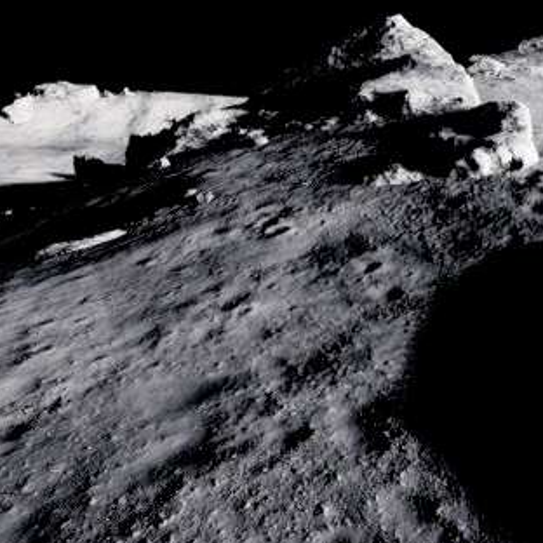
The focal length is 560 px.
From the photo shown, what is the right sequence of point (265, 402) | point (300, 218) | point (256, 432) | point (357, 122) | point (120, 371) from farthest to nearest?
point (357, 122)
point (300, 218)
point (120, 371)
point (265, 402)
point (256, 432)

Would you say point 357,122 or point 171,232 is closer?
point 171,232

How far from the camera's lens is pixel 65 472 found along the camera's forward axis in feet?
22.8

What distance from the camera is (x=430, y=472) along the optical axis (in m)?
6.18

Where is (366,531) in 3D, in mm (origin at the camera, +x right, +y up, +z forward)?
(961, -2631, 5379)

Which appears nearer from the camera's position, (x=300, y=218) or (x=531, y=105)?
(x=300, y=218)

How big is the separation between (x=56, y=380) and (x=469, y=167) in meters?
17.3

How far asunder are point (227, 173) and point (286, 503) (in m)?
22.2

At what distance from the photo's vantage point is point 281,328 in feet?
35.6

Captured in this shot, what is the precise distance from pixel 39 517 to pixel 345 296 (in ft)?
25.3

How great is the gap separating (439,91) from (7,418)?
33.8 meters

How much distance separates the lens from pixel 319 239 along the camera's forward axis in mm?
16535

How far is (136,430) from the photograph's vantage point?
25.1ft

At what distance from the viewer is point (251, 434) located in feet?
23.8

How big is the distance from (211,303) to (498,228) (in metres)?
8.76

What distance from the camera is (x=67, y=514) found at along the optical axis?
20.2 ft

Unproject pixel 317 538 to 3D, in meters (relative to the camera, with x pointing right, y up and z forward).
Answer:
(0.47, -2.68, 5.35)

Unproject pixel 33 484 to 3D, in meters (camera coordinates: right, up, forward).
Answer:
(-2.93, -2.65, 6.80)

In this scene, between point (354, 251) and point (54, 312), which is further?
point (354, 251)

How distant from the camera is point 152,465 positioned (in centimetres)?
680

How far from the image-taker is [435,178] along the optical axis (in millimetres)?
21704

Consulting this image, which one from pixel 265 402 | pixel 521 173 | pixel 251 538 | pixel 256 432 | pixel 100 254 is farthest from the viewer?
pixel 521 173

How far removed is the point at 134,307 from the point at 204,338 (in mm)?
2698
